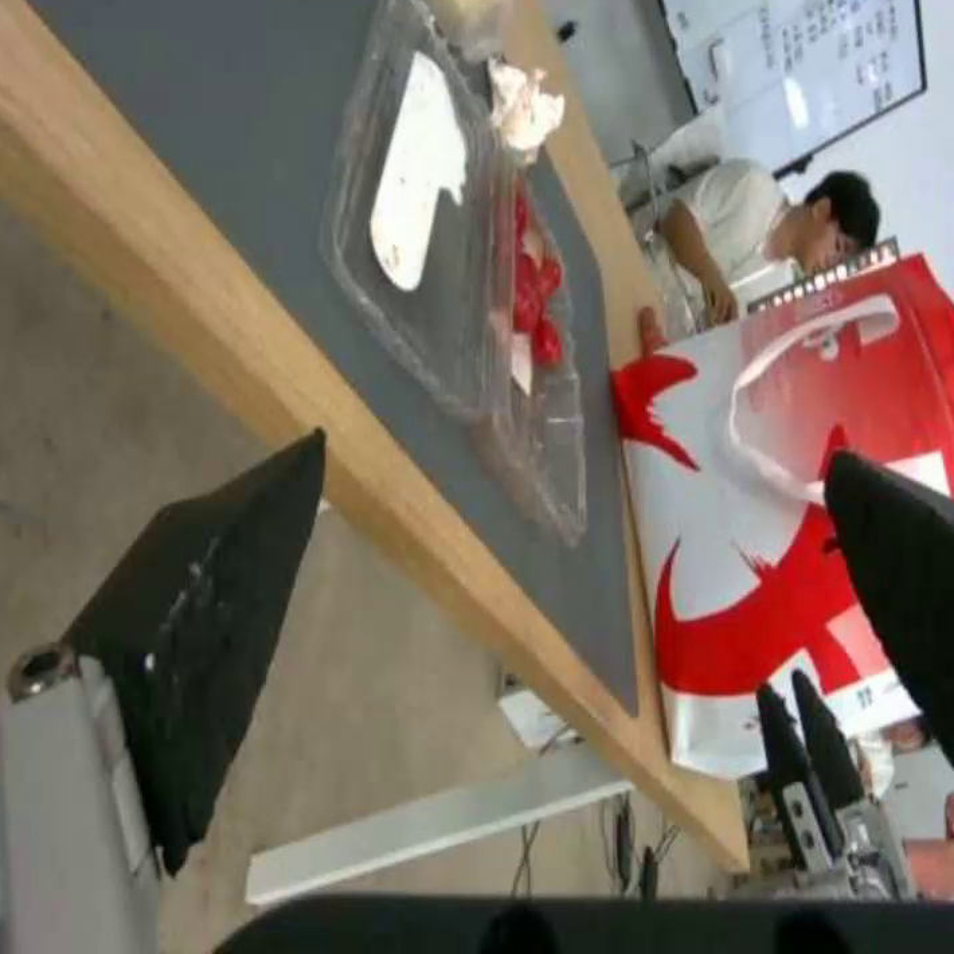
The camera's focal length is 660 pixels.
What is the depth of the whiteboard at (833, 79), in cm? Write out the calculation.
Actual span ≈ 103.8 cm
Opposite edges: (685, 79), (925, 79)
Span in the image = 925 - 685 = 240 px
Distance from the camera = focal length × actual span / span in the image = 660 × 103.8 / 240 = 285.4 cm
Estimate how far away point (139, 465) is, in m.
0.951
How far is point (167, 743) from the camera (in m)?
0.076
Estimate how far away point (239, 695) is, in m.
0.094
